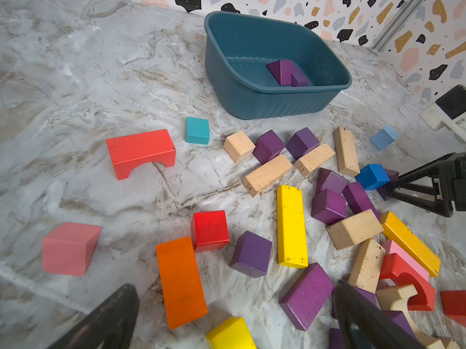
Is `depth(the bright blue wooden cube @ <197, 125>) - depth(the orange block @ <182, 287>)` positive or negative?
positive
If the camera image were flipped horizontally, on which side of the purple bar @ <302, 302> would the orange block @ <182, 287> appear, left or right?
right
Relative to the orange block @ <182, 287>, does the bright blue wooden cube @ <197, 125> belong to the foreground or the background of the shot?
the background
